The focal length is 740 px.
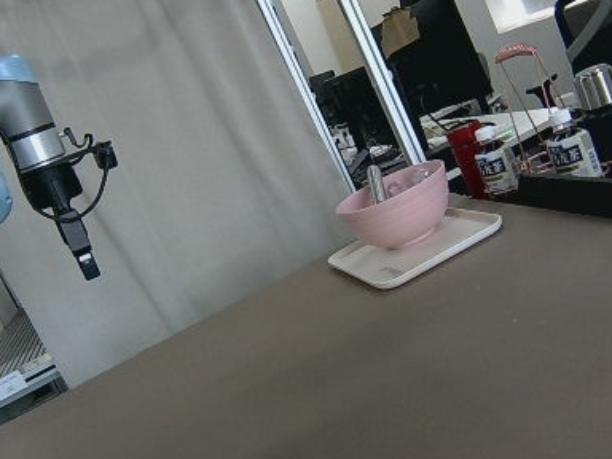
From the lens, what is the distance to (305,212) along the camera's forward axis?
201.2 cm

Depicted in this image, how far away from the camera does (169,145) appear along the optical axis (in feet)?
6.357

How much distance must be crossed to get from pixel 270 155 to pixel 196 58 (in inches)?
12.62

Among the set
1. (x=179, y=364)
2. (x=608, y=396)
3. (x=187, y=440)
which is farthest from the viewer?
(x=179, y=364)

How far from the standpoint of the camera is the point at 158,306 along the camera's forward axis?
6.380 ft

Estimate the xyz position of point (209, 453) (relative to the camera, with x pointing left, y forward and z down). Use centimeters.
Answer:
(10.9, 82.7, 25.2)

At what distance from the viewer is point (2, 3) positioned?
1.850 metres

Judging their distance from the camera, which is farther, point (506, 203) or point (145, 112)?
point (145, 112)

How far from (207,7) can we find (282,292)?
0.971 metres

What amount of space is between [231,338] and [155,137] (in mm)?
895

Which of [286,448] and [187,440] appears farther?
[187,440]

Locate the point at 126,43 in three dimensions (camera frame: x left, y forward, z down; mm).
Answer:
(468, 1914, -484)

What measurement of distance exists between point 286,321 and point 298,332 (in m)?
0.080

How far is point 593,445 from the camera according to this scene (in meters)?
0.543

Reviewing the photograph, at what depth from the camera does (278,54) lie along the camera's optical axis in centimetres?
198.2

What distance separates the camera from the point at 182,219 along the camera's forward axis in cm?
194.8

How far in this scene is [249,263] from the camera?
198.6cm

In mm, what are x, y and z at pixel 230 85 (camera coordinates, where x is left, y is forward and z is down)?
(202, 1959, -384)

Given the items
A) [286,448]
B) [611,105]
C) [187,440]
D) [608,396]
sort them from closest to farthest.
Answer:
[608,396] < [286,448] < [187,440] < [611,105]

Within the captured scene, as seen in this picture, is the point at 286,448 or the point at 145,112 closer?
the point at 286,448

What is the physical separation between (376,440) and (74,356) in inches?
55.08

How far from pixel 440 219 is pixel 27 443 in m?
0.756

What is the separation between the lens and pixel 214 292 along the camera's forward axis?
197.0 cm
